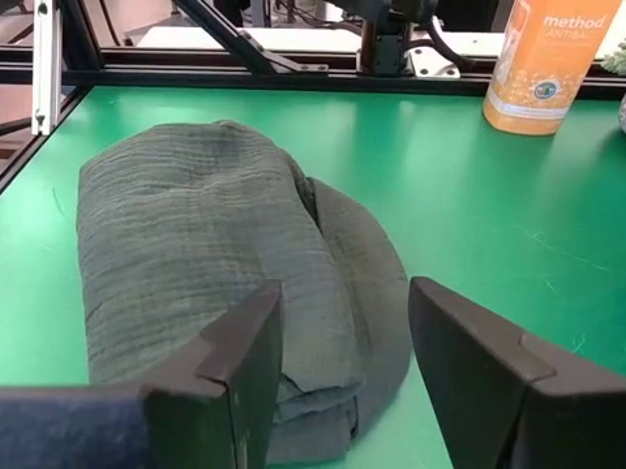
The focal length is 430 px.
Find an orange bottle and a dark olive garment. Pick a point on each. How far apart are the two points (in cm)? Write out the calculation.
Orange bottle: pixel (545, 65), depth ≈ 38.0 cm
Dark olive garment: pixel (213, 248), depth ≈ 23.6 cm
Gap in the image plane ≈ 31.3 cm
Depth gap = 38.0 - 23.6 = 14.4 cm
Total distance = sqrt(gap in the image plane^2 + depth gap^2) = sqrt(31.3^2 + 14.4^2) = 34.5 cm
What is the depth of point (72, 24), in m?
0.468
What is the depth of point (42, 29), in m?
0.447
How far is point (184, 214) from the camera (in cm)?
24.6
